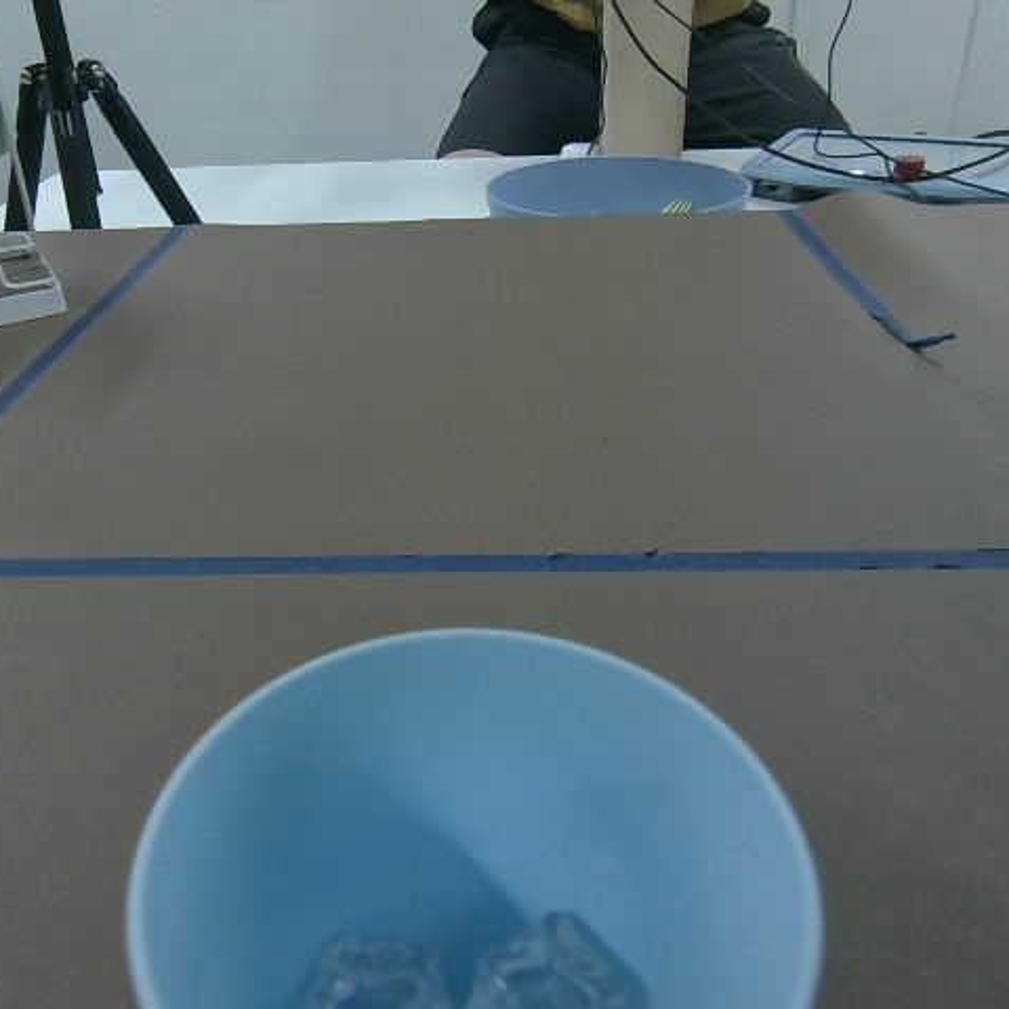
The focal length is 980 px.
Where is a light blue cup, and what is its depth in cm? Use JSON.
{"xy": [436, 789], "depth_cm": 14.9}
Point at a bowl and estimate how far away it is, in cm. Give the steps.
Pixel: (574, 188)
Edge pixels: (486, 186), (749, 186)
Span in pixels = 749 − 486 = 263 px
Physical span ≈ 19.8 cm
Distance from the camera = focal length × physical span / span in pixels = 980 × 19.8 / 263 = 73.8 cm
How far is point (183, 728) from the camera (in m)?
0.254
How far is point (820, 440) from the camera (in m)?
0.371
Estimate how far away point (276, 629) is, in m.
0.288
